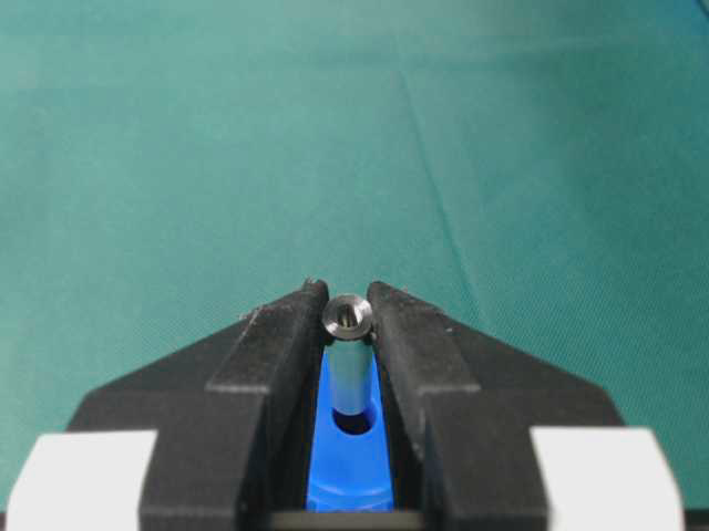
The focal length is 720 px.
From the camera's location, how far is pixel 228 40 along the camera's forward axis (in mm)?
360

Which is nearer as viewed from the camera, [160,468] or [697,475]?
[160,468]

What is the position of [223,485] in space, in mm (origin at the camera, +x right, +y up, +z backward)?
(-14, -22, -77)

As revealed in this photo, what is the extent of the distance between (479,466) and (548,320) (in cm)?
22.7

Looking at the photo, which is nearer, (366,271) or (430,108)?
(366,271)

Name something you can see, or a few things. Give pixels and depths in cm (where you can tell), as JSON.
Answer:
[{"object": "gear", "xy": [351, 470], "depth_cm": 20.9}, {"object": "shaft", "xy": [351, 358]}]

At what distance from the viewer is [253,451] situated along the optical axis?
0.266 ft

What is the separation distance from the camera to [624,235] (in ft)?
1.05

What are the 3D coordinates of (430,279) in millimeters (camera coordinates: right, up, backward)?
(33, -1, -298)

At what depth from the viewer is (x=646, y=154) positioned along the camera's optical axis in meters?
0.35

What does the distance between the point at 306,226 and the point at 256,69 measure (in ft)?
0.31

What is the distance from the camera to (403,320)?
0.401 feet

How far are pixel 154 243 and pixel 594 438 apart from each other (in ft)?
0.80

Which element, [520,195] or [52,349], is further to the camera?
[520,195]

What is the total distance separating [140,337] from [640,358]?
7.76 inches

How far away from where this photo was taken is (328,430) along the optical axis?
215mm

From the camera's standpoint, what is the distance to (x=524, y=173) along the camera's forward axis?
0.33 m

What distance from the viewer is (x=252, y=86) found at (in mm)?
344
